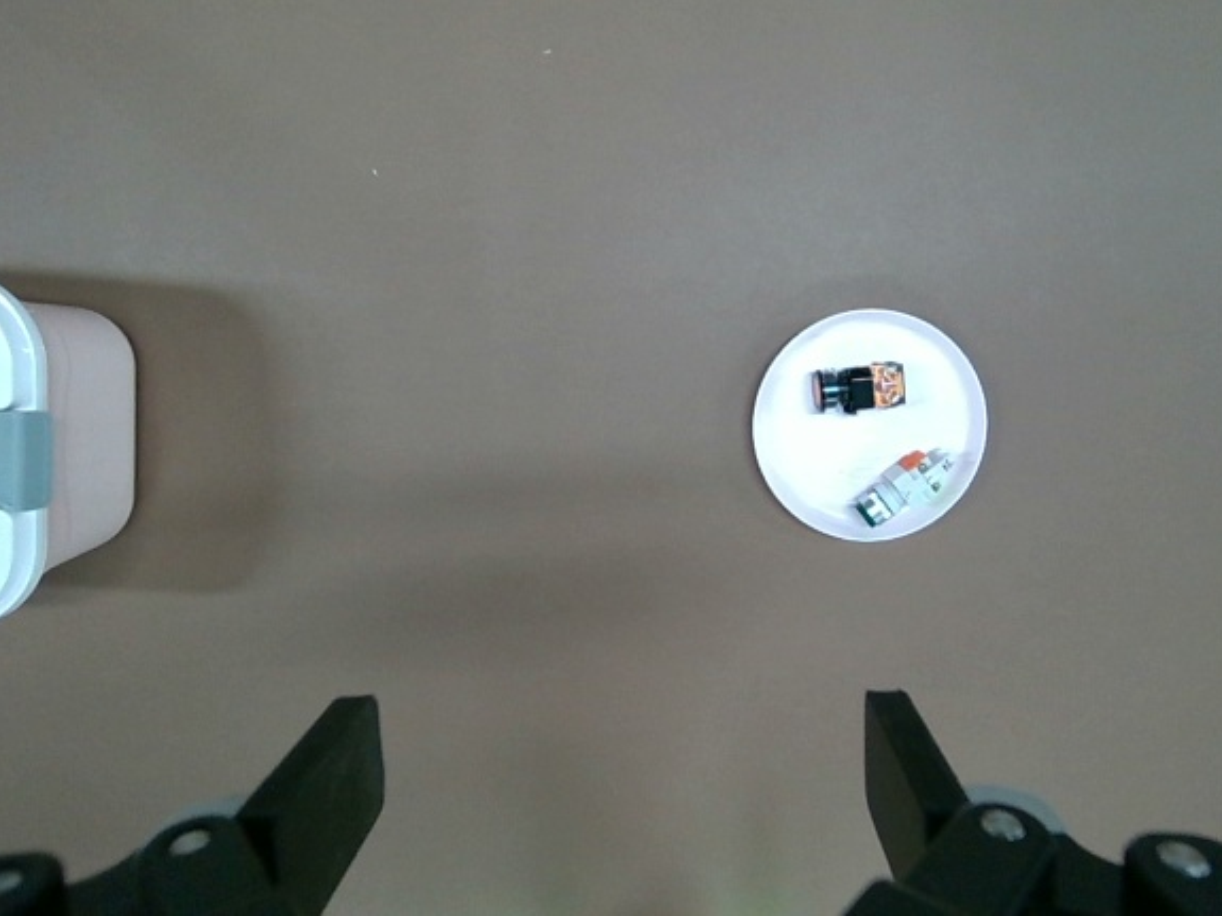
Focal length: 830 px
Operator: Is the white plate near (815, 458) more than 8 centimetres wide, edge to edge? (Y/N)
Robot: Y
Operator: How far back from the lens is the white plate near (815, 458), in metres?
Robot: 0.664 metres
